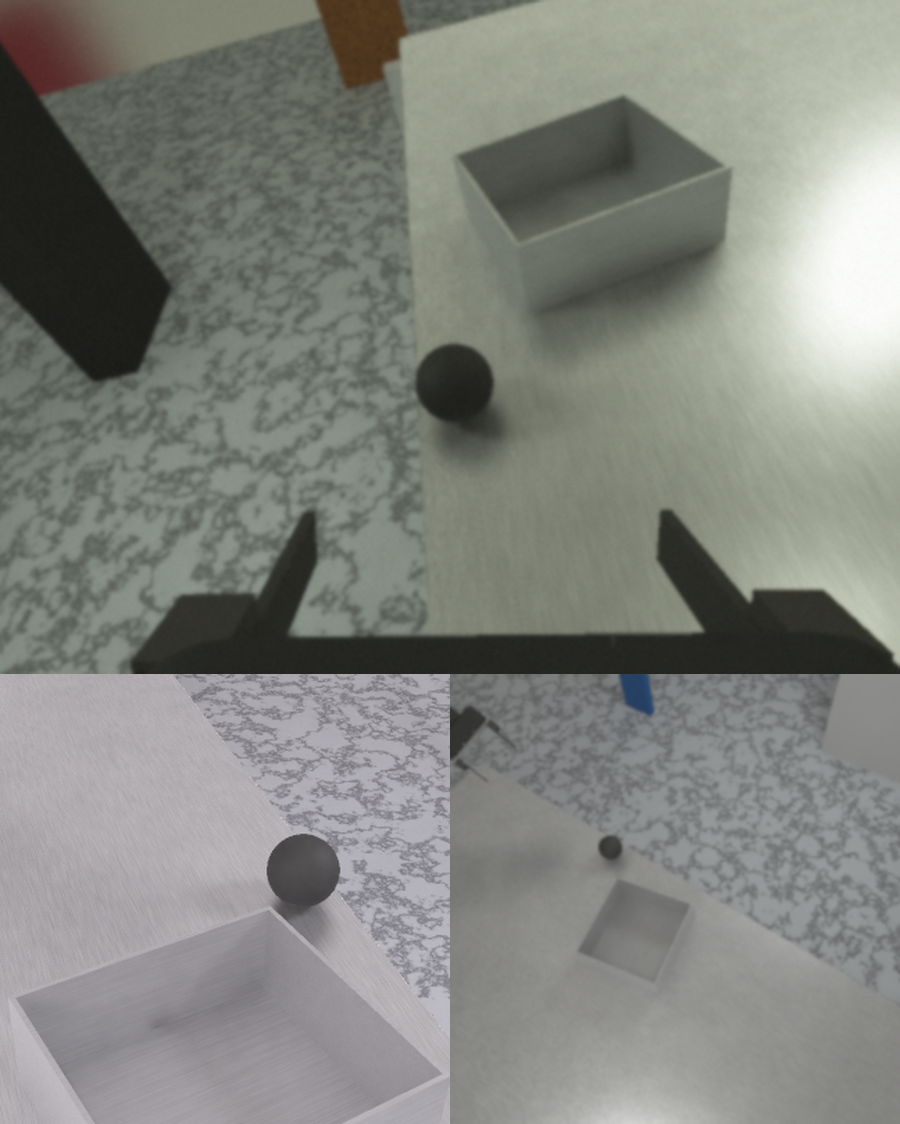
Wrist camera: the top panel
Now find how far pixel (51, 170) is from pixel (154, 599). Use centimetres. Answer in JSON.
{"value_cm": 128.0}

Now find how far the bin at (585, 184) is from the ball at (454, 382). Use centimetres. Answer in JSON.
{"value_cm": 32.1}

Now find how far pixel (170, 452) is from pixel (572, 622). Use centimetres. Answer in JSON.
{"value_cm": 166.3}

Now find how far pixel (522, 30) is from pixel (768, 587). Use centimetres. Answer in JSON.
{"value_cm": 91.9}

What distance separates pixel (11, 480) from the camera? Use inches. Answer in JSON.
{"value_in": 71.9}

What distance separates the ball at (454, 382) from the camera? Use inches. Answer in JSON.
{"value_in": 16.4}

